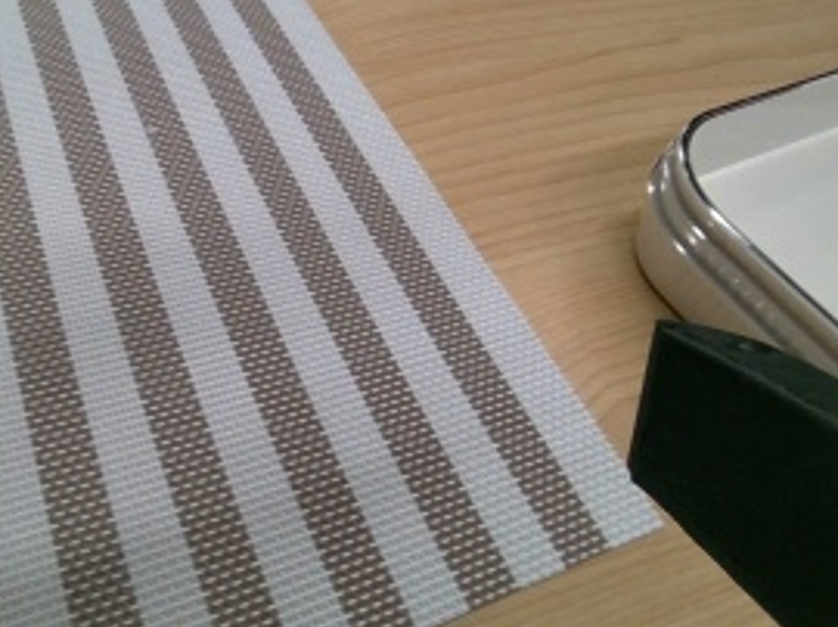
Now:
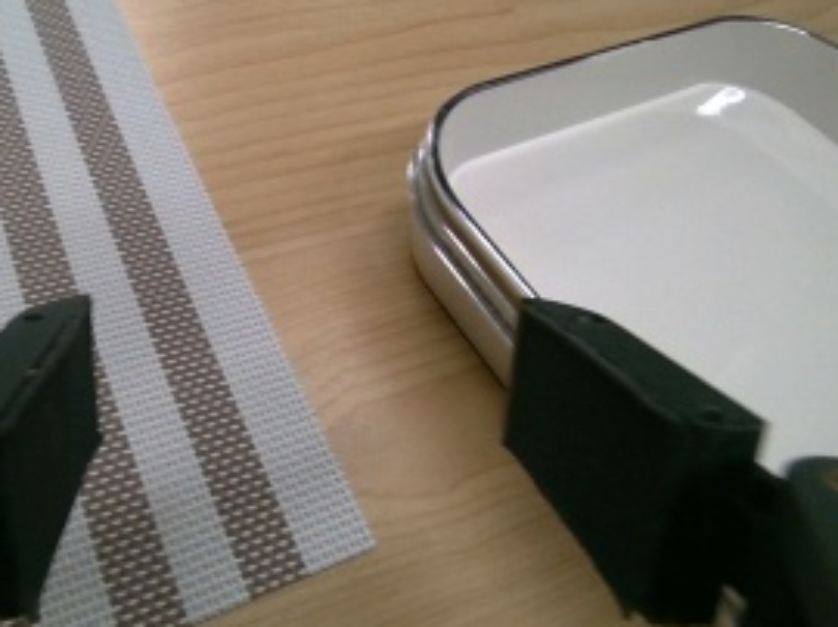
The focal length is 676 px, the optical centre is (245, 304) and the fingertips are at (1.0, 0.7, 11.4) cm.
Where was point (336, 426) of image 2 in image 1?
[605, 419]
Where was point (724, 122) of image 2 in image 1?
out of view
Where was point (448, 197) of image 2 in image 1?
[706, 205]
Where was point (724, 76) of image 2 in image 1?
out of view
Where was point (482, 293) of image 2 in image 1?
[741, 299]
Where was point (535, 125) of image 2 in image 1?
[761, 144]
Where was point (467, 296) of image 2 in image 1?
[719, 302]
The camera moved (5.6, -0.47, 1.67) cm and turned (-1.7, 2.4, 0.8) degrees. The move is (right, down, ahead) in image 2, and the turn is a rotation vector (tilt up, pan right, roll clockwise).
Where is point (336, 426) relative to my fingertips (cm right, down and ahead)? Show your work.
Match in image 1: (605, 419)
Lens distortion: small
With the camera's turn undone = (605, 419) rotated by (1.7, -2.4, -0.8) degrees = (569, 392)
Disparity in x = 569 - 336 = 233 px
Pixels from centre = 569 - 245 = 324 px
Depth = (focal length * move right - pixels from centre * move ahead) / disparity = (676 * 5.6 - 324 * 1.67) / 233 = (3785.6 - 541.08) / 233 = 3244.52 / 233 = 13.9 cm
Right of the camera = (x - centre x) * depth / focal length = (336 - 245) * 13.9 / 676 = 1.9 cm
Down from the camera = (y - centre y) * depth / focal length = (426 - 304) * 13.9 / 676 = 2.5 cm
Offset = (right, down, depth) - fingertips = (1.9, 2.5, 13.9) - (1.0, 0.7, 11.4) = (0.9, 1.8, 2.5) cm
Between the fingers? no
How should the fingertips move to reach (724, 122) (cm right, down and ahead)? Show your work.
Match in image 1: out of view, so can't triangulate
Depth by eye ≈ 20.5 cm
Right of the camera ≈ 14.7 cm
Down from the camera ≈ -5.6 cm
Offset = (right, down, depth) - fingertips = (14.7, -5.6, 20.5) - (1.0, 0.7, 11.4) = (13.7, -6.3, 9.1) cm
Between the fingers? no
